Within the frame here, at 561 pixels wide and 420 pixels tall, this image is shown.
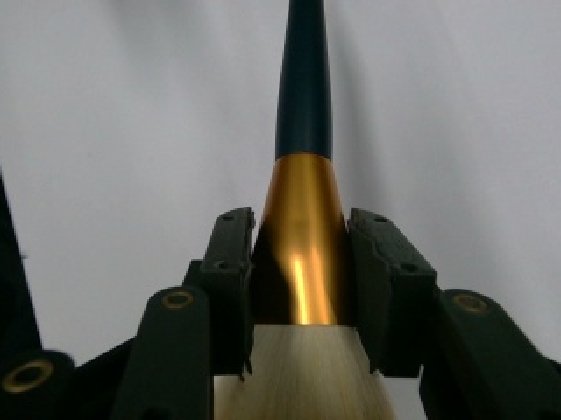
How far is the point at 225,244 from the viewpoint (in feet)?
0.269

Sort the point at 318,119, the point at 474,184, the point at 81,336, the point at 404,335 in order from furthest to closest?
the point at 474,184 → the point at 81,336 → the point at 318,119 → the point at 404,335

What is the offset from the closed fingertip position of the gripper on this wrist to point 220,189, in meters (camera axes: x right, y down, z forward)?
(-0.033, -0.018, 0.070)

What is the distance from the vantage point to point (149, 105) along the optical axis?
7.43 inches

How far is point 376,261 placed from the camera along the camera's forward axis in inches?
3.00

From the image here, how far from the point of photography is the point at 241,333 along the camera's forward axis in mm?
70

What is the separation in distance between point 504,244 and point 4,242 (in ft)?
1.004

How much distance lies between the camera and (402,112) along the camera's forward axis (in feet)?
0.636

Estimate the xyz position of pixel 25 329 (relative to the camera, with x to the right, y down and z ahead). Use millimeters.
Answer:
(-171, 80, 244)

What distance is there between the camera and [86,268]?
174mm

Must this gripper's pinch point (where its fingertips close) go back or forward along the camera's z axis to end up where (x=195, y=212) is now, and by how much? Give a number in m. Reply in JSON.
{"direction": "forward", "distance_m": 0.068}

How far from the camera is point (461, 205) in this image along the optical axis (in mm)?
187

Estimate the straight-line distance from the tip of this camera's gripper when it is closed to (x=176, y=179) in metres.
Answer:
0.092

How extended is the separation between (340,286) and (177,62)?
0.160 meters

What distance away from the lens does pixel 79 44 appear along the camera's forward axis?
0.193 m

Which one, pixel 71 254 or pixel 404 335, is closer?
pixel 404 335

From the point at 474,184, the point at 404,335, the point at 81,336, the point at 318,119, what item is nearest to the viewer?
the point at 404,335

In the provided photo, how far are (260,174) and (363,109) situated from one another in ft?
0.203

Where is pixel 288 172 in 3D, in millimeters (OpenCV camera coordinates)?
(2, -9, 91)

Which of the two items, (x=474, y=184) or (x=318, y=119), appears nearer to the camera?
(x=318, y=119)

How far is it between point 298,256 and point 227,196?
0.106 meters

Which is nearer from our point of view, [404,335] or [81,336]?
[404,335]

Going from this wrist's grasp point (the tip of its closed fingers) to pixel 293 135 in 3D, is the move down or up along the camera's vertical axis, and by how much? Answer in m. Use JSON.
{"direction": "up", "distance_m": 0.027}

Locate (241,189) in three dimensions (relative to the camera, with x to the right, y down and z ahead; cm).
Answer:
(-1.9, -1.0, 18.3)

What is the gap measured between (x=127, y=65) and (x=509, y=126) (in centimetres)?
19.6

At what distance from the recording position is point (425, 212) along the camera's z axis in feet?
0.608
